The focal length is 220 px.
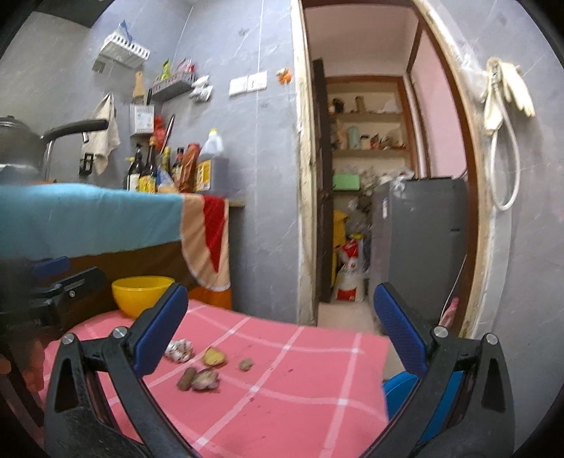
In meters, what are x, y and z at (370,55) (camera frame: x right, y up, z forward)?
(0.941, 1.714, 1.550)

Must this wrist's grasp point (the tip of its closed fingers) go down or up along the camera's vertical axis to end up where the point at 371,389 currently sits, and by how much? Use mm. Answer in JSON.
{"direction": "down", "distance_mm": 152}

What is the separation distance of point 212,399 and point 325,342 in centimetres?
18.7

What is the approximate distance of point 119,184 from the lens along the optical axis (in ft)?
2.423

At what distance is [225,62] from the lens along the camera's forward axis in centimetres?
77.7

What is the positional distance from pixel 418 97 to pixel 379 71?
0.526m

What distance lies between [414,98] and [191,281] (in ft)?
6.991

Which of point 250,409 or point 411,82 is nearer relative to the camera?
point 250,409

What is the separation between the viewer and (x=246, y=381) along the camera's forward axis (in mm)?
214

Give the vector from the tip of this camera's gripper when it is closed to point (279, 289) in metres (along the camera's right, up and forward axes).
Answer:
(0.002, -0.197, 0.629)

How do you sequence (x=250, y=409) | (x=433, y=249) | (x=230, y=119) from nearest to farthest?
(x=250, y=409)
(x=230, y=119)
(x=433, y=249)

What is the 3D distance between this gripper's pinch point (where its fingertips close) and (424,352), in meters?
0.092

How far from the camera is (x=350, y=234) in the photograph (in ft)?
5.331

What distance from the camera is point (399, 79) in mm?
1515

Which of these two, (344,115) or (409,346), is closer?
(409,346)

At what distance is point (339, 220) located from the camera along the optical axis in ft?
5.096

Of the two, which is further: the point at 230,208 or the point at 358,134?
the point at 358,134

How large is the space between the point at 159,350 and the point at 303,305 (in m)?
0.729

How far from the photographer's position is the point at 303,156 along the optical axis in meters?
0.712

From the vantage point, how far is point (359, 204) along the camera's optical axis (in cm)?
151.9

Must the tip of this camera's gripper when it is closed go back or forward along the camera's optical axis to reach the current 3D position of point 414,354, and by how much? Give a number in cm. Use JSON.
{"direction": "back", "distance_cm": 7.2}

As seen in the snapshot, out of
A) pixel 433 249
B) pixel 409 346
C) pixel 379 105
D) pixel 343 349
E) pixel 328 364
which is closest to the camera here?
pixel 409 346

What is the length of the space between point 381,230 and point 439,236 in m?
0.346

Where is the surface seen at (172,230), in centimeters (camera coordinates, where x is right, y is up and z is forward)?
(-24.7, -1.5, 46.6)

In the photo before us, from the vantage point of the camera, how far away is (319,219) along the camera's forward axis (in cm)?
79.9

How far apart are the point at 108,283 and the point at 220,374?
285 mm

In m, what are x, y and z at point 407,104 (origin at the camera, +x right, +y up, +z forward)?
(1.202, 1.113, 1.517)
